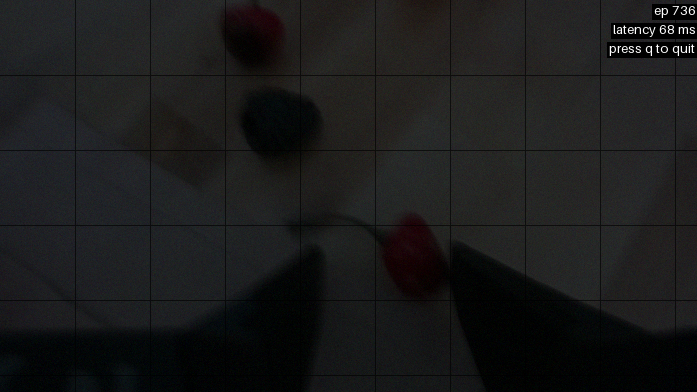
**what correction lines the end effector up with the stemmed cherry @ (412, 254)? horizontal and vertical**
right 0.3 inches / up 0.2 inches

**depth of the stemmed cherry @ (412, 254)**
approx. 4.1 inches

